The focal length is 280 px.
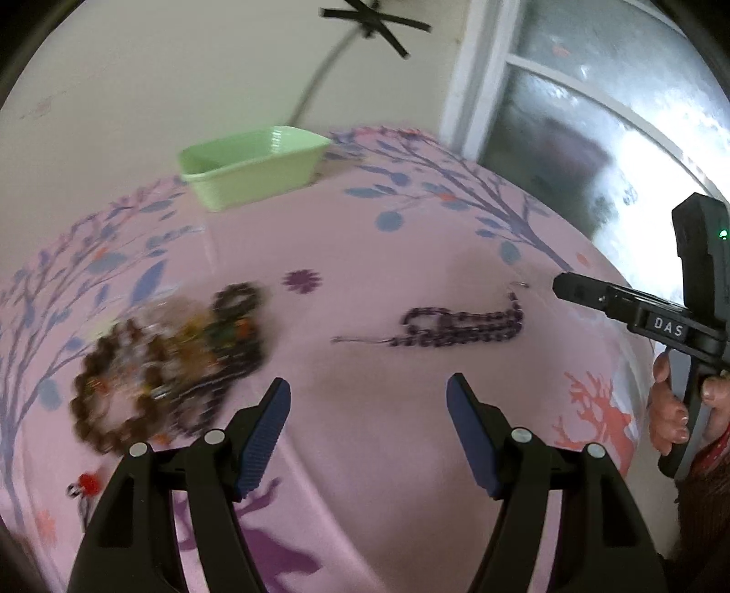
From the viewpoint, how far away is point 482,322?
0.201 meters

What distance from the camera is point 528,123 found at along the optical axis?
1.345ft

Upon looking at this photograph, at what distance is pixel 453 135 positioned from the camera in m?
0.541

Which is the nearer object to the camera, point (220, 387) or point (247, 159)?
point (220, 387)

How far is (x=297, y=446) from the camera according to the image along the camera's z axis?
131 mm

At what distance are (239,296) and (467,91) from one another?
62.7 cm

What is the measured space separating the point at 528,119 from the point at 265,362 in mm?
631

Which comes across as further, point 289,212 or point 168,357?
point 289,212

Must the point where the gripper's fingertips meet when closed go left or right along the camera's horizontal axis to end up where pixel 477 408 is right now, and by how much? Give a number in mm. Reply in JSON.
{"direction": "right", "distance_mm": 39}

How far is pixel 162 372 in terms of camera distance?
124 mm

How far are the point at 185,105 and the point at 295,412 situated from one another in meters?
0.405

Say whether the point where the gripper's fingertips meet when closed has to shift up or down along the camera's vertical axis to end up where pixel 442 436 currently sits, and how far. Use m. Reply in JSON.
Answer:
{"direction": "down", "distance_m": 0.037}

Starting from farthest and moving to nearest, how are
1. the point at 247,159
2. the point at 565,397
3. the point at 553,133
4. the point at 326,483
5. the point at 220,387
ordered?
the point at 553,133, the point at 247,159, the point at 565,397, the point at 220,387, the point at 326,483

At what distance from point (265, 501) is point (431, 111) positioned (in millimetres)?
695

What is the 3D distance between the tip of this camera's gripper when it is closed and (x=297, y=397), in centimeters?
4.4

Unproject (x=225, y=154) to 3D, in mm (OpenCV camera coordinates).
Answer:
(-206, -229, 328)

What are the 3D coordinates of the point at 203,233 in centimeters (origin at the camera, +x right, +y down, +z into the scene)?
(-15.8, -7.5, 23.3)

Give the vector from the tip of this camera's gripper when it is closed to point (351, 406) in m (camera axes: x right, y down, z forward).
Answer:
(-0.008, 0.018, 0.019)

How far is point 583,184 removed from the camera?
384 mm

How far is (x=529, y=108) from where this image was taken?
388 millimetres

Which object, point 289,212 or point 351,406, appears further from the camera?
point 289,212

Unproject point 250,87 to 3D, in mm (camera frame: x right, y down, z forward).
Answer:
(-165, -320, 280)

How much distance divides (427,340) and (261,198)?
231 millimetres

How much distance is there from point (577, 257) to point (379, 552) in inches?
15.53

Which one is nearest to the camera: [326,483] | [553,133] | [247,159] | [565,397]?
[326,483]

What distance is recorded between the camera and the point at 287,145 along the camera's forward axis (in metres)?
0.350

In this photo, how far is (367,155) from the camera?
40.3cm
